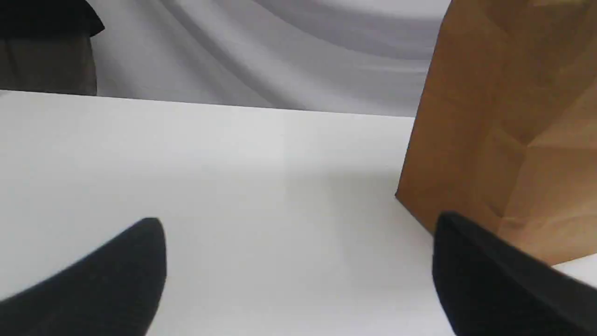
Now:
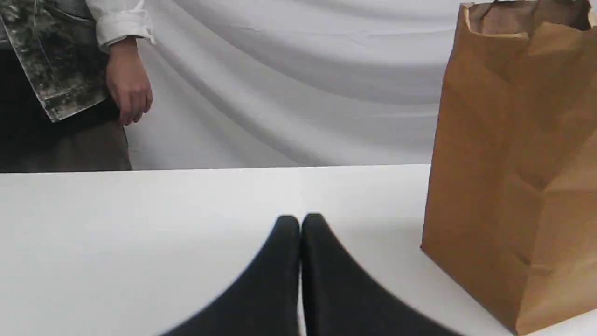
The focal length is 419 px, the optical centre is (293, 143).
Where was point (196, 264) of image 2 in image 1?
[170, 195]
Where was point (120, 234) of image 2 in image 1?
[92, 160]
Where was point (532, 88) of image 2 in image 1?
[532, 40]
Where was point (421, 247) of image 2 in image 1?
[396, 195]
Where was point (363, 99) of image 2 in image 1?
[350, 48]
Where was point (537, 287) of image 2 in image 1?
[506, 239]
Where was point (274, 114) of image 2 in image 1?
[259, 56]
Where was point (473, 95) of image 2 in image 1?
[470, 44]
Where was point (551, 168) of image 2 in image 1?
[538, 123]
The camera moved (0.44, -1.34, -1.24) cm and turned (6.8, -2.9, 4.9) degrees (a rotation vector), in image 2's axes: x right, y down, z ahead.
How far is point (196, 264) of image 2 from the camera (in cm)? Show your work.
Same point in image 1: (170, 195)
Lens distortion: small
With the camera's turn undone = (170, 195) rotated by (-6.8, 2.9, -4.9) degrees = (197, 255)
Disparity in y = 255 - 264 = -9 px, too small to triangulate
Depth by eye ≈ 46.6 cm
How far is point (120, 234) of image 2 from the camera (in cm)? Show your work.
Same point in image 1: (92, 160)
Lens distortion: small
With the camera's turn undone = (92, 160) rotated by (-6.8, 2.9, -4.9) degrees = (119, 225)
Disparity in y = 225 - 234 = -9 px, too small to triangulate
Depth by eye ≈ 52.4 cm
